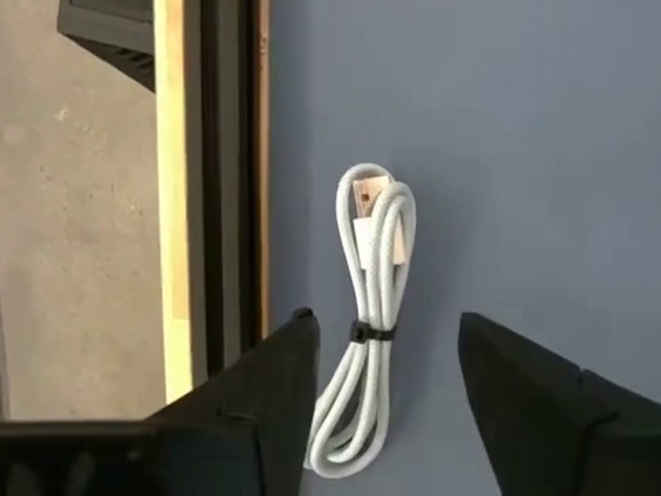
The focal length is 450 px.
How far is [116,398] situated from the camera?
1.224 m

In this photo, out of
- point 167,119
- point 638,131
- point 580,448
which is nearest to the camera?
point 580,448

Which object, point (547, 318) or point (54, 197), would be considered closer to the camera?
point (547, 318)

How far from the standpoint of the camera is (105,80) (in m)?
1.121

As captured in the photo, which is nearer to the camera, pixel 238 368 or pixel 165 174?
pixel 238 368

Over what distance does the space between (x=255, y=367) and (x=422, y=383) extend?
94mm

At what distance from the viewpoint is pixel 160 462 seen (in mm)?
35

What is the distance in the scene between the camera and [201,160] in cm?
15.4

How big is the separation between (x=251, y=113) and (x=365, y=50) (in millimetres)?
44

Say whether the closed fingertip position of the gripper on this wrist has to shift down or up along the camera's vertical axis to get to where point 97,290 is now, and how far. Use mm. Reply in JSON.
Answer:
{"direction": "down", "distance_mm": 91}

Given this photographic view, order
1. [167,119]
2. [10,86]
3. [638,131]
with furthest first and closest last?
1. [10,86]
2. [167,119]
3. [638,131]

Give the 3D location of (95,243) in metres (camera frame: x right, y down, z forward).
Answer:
(-0.609, -0.012, 1.181)

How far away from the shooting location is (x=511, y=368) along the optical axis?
0.077 metres

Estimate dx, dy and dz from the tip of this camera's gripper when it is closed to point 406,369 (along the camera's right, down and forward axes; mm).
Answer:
(11, 22, 45)

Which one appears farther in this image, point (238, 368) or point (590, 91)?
point (590, 91)

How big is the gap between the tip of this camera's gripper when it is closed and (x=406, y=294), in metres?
0.044

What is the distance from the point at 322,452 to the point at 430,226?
91 mm

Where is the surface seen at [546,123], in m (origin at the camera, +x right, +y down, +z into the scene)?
(0.068, -0.039, 0.137)

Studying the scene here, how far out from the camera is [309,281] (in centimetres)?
15.8

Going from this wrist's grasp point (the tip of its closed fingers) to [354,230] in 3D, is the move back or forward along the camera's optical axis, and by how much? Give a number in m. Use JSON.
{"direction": "forward", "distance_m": 0.038}

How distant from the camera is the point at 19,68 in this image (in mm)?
1172

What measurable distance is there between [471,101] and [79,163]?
1244mm

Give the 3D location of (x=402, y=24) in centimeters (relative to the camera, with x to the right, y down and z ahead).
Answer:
(2.4, -7.3, 14.4)

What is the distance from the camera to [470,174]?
0.143 meters

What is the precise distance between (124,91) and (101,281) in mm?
488

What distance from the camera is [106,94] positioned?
1.125m

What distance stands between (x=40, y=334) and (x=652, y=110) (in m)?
1.467
